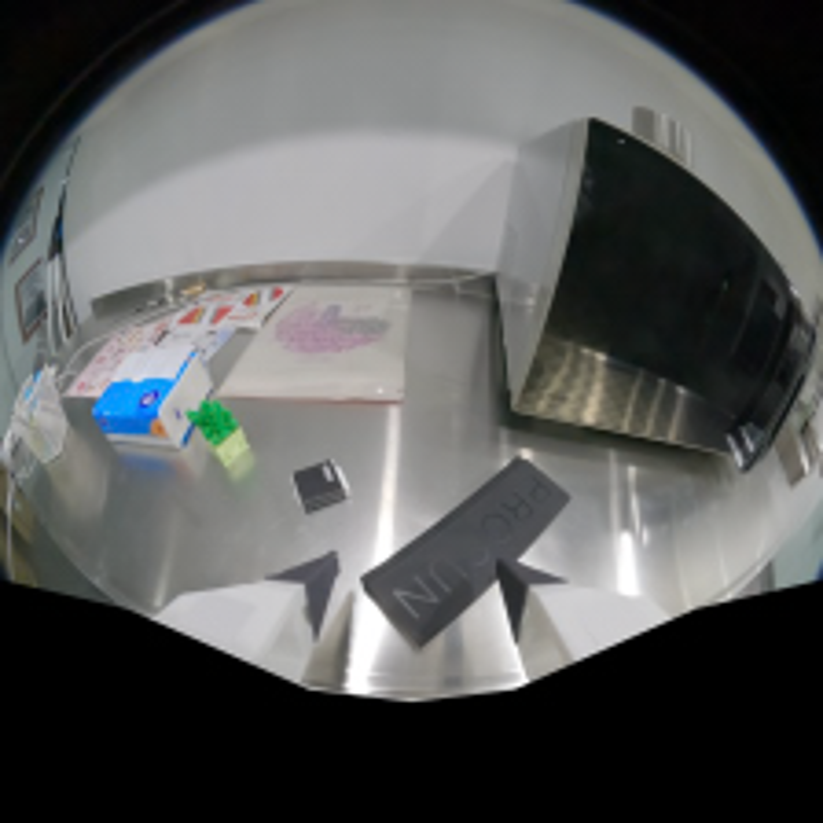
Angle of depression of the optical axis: 45°
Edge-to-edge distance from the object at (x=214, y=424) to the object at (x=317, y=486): 0.06 meters
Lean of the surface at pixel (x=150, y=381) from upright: 89°
